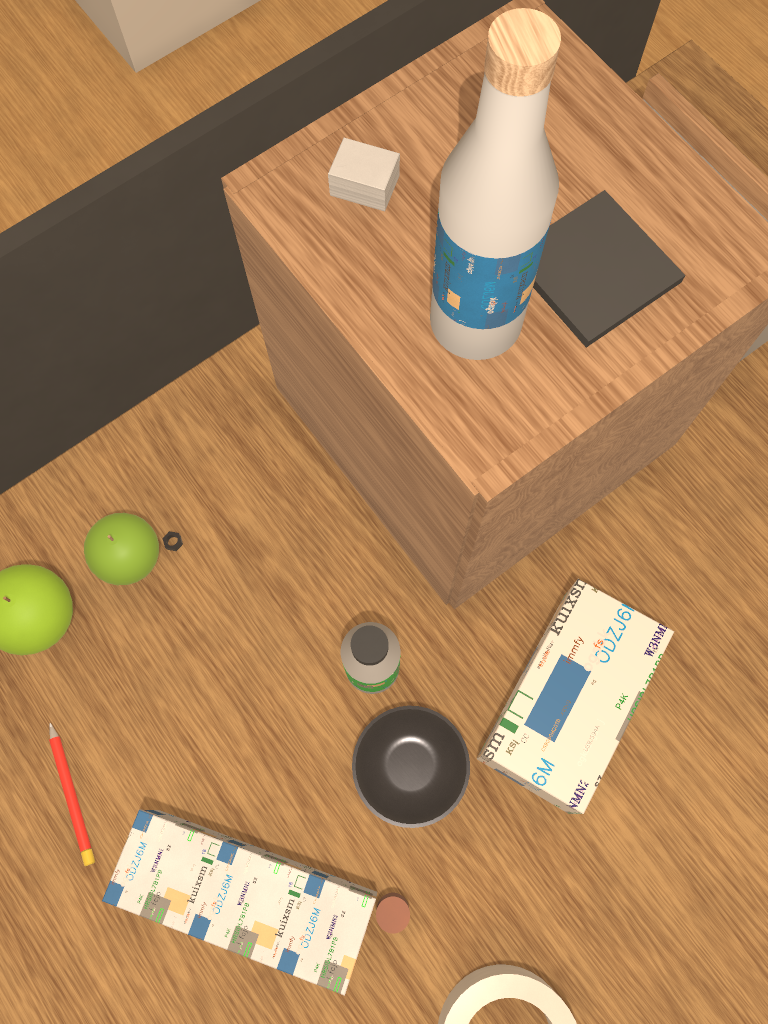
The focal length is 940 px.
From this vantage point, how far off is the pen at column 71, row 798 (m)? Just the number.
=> 0.81
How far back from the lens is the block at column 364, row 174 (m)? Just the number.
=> 0.61
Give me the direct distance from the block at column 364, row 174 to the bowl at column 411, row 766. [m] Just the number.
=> 0.49
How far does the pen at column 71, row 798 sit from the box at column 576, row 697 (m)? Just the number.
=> 0.44
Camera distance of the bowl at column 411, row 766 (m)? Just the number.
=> 0.82
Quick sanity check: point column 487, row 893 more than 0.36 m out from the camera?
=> Yep.
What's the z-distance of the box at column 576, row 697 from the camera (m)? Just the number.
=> 0.78
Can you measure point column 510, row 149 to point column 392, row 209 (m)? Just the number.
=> 0.21
